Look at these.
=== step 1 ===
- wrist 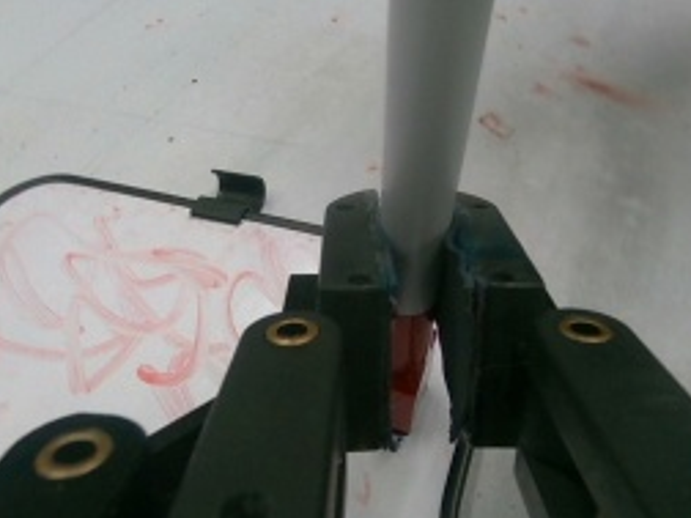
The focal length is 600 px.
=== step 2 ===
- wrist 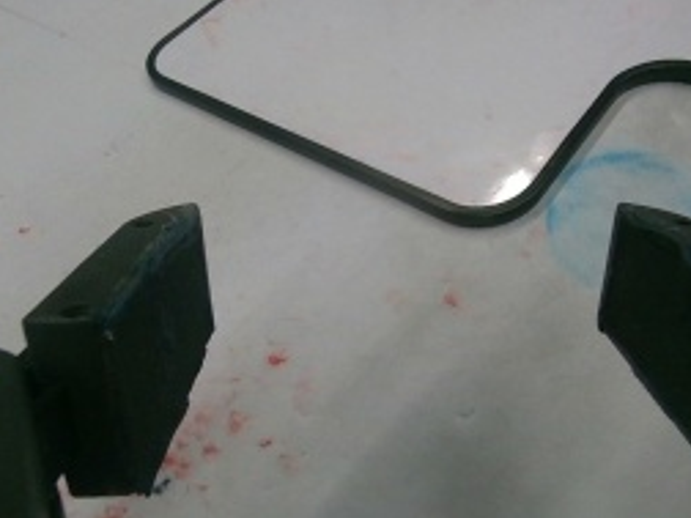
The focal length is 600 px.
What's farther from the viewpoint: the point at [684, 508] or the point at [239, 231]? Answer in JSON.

{"value": "point at [239, 231]"}

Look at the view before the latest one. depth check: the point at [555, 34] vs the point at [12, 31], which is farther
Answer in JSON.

{"value": "point at [12, 31]"}

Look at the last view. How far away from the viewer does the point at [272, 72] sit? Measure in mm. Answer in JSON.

{"value_mm": 213}

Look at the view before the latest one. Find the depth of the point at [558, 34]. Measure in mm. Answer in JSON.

{"value_mm": 244}

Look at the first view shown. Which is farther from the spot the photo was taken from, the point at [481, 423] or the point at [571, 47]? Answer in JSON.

{"value": "point at [571, 47]"}

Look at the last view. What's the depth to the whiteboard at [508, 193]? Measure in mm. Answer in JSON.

{"value_mm": 161}

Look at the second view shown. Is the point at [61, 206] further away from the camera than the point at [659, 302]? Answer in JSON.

{"value": true}

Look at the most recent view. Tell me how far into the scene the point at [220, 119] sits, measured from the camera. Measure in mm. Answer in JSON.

{"value_mm": 207}

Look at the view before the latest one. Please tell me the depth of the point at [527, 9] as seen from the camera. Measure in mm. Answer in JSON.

{"value_mm": 260}

